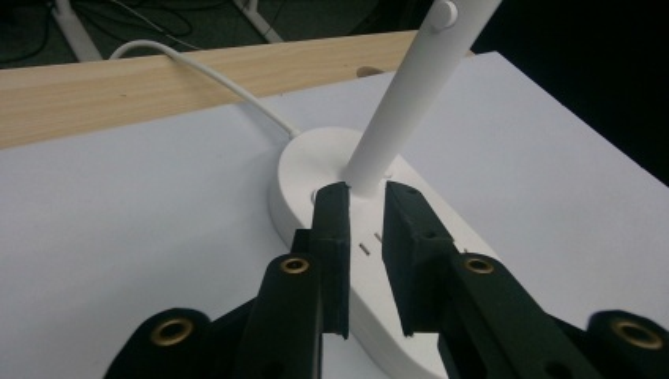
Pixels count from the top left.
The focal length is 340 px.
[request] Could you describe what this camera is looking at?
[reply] A dark two-jawed gripper reaches toward a white device with a rounded base and a slanted post, which looks like a desk lamp or power stand. It rests on a white sheet over a light wood-toned table, with a white cable running off the back. Beyond the table are a dark area and some loose cables on the floor.
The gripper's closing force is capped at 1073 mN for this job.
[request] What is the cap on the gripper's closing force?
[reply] 1073 mN
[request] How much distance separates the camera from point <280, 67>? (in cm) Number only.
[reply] 35.6
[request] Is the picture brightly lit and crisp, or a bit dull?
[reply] It's a bit dull and soft, with muted light and very dark areas in the background.
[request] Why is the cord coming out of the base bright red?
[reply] The cord isn't red; it's white.
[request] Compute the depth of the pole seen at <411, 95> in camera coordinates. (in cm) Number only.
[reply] 15.5
